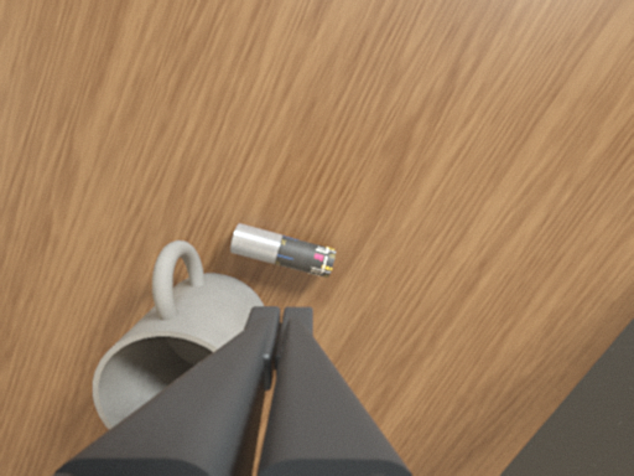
range delta the spot at pixel <484, 299> minus the battery located at <282, 251> (metres): 0.033
depth difference (the spot at pixel <171, 57> farther than the spot at pixel <99, 386>) (metres): 0.031
the mug located at <170, 357> vs the spot at pixel <177, 29> nearer: spot at pixel <177, 29>
